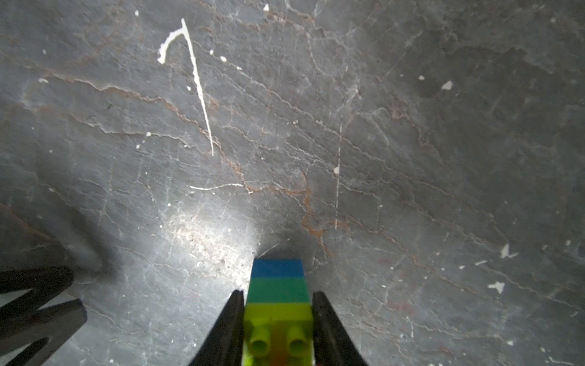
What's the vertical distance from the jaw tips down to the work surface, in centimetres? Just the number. 3.5
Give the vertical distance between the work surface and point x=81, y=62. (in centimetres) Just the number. 0.0
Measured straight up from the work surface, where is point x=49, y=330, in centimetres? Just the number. 2.9
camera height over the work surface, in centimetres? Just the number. 12.1
